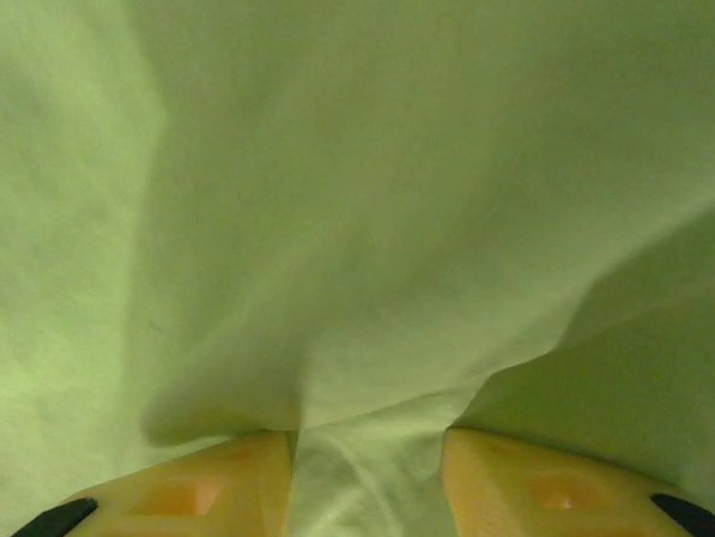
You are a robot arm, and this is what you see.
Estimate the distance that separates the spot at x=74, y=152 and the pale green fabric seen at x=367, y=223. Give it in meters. It's about 0.057 m.
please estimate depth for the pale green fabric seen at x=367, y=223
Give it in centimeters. Its depth is about 7.7 cm.
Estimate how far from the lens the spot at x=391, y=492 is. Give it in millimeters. 90 mm from the camera.
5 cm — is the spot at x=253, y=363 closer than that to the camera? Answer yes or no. no
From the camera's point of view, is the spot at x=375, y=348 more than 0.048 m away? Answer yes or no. yes
